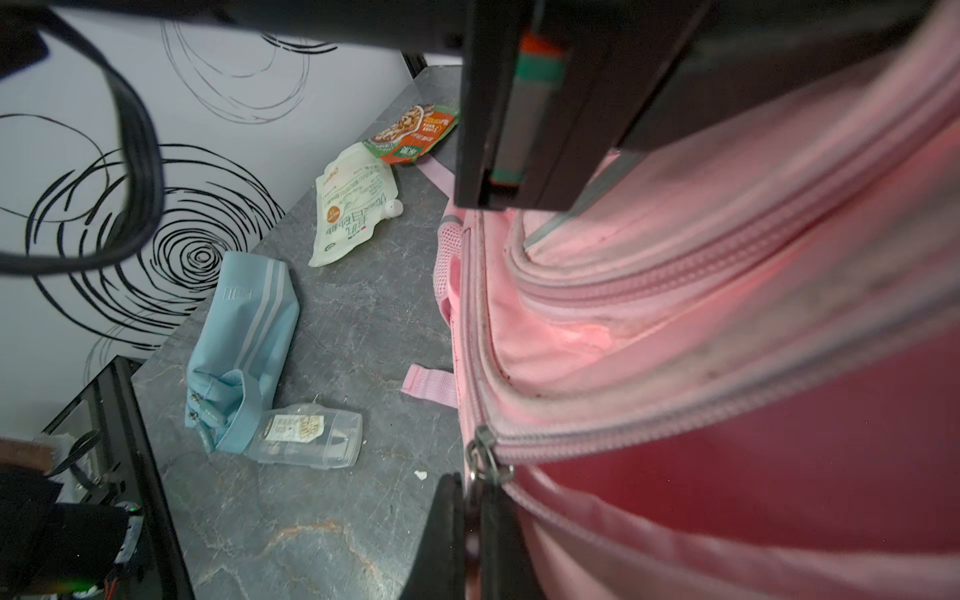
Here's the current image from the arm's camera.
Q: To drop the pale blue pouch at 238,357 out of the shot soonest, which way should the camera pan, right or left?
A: right
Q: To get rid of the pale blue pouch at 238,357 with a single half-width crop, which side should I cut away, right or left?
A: left
